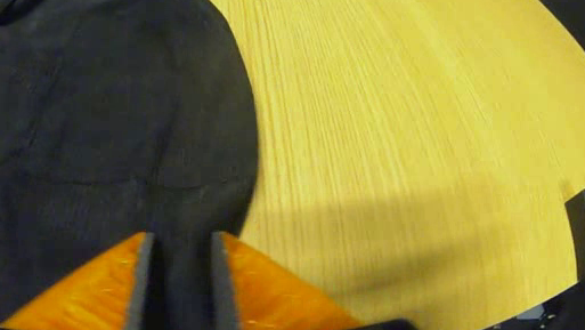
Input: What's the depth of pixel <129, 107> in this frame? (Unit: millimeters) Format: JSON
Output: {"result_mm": 186}
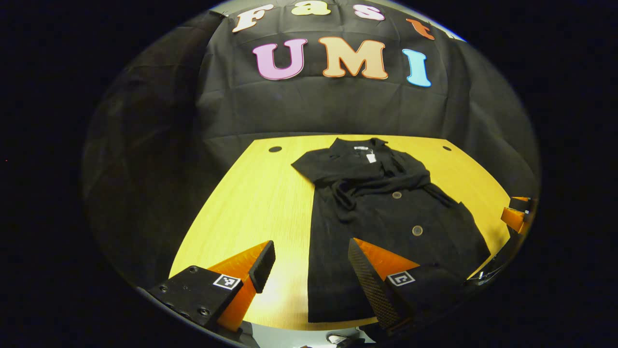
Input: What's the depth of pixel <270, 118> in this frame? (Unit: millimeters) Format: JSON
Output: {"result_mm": 763}
